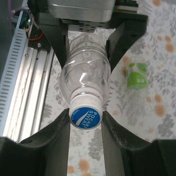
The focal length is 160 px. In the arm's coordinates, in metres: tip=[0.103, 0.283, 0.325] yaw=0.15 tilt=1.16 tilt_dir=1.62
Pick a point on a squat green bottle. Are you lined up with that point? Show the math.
Squat green bottle: at (136, 74)
Going straight down, the gripper lands at: (86, 113)
Error right in the image ≈ 0.213 m
Error up in the image ≈ 0.166 m
Image right, in the arm's axes = (cos(yaw), sin(yaw)) = (cos(0.15), sin(0.15)) = (0.989, 0.149)
Image up, in the arm's axes = (-sin(yaw), cos(yaw)) = (-0.149, 0.989)
Move = error right * image right + error up * image up = 0.213 * (0.989, 0.149) + 0.166 * (-0.149, 0.989) = (0.186, 0.196) m
Goal = tip + move = (0.103, 0.283) + (0.186, 0.196) = (0.289, 0.479) m
Length of the move = sqrt(0.186^2 + 0.196^2) = 0.270 m
Lined up (within 0.02 m)? 0.270 >= 0.02, so no
